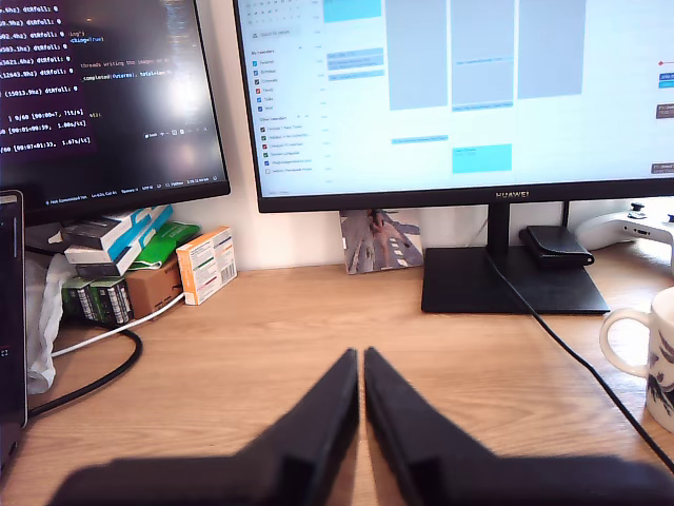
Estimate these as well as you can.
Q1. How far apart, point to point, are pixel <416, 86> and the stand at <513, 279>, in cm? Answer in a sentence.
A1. The segment joining pixel <416, 86> and the stand at <513, 279> has a length of 24.7 centimeters.

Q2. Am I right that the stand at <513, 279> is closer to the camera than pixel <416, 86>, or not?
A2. No

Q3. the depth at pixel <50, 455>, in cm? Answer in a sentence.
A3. From where the picture was taken, pixel <50, 455> is about 37.6 centimeters away.

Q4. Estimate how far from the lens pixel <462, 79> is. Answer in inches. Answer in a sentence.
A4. Pixel <462, 79> sits 18.4 inches from the camera.

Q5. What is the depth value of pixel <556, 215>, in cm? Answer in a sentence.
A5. Pixel <556, 215> is at a depth of 65.4 centimeters.

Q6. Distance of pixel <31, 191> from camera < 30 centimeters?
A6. No

